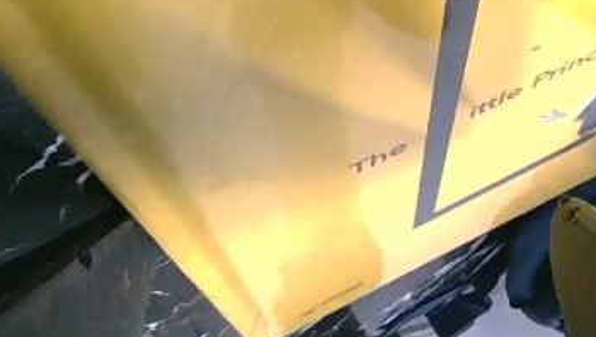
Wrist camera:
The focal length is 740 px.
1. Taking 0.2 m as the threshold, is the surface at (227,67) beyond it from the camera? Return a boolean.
False
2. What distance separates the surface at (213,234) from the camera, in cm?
14.2 cm.
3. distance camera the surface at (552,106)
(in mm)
168 mm.
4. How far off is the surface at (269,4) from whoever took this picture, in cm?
9.0 cm.
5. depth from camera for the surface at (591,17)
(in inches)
5.4 in.
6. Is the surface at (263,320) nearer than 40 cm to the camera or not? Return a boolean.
True
